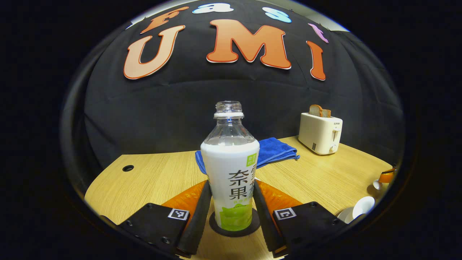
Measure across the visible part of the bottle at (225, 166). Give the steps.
True span ≈ 4.6 cm
Edge pixels: (205, 164), (256, 169)
Span in pixels = √((256 − 205)² + (169 − 164)²) = 51 px
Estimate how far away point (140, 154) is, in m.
0.414
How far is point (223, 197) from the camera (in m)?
0.100
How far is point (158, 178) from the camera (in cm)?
27.7
